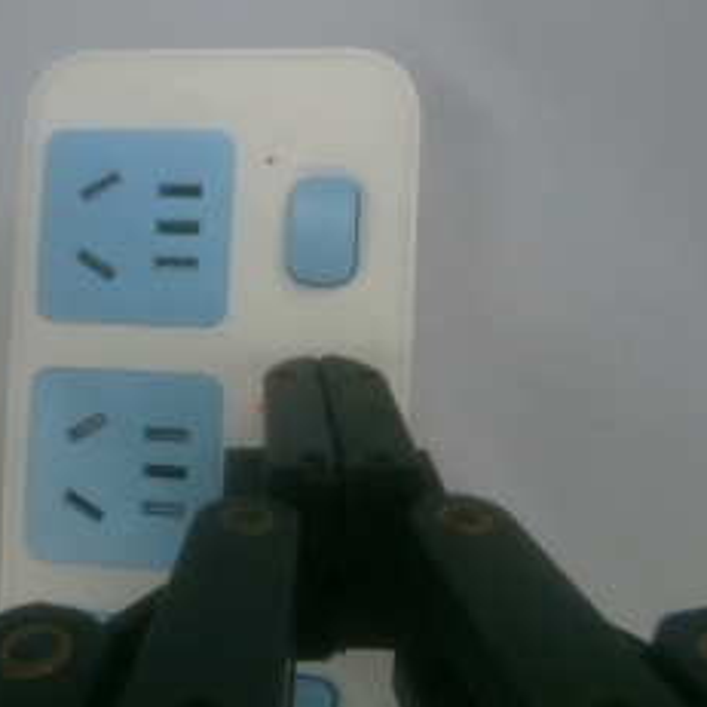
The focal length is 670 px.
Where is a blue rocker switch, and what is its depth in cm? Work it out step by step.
Position in the image: (319, 212)
Endpoints: (322, 175), (322, 286)
Apparent span = 286 - 175 = 111 px
Actual span ≈ 1.8 cm
Depth = focal length * actual span / apparent span = 670 * 1.8 / 111 = 10.9 cm
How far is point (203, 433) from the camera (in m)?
0.113
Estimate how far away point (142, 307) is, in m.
0.114
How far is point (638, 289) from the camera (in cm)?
13.3
